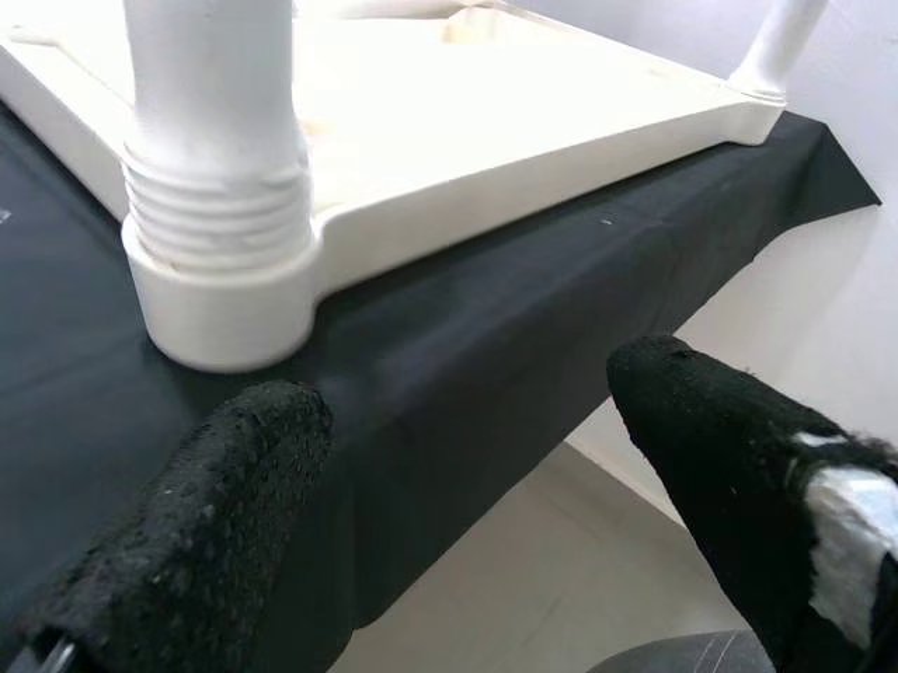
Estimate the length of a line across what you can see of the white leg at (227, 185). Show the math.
Actual span ≈ 4.9 cm
Opposite edges: (128, 185), (307, 185)
Span in pixels = 307 − 128 = 179 px
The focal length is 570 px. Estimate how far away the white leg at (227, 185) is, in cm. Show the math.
Depth = focal length × actual span ÷ span in pixels = 570 × 4.9 ÷ 179 = 15.6 cm
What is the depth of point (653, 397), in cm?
8.9
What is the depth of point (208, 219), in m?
0.16
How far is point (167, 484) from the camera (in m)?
0.06
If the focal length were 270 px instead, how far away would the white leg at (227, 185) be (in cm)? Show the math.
Depth = focal length × actual span ÷ span in pixels = 270 × 4.9 ÷ 179 = 7.4 cm
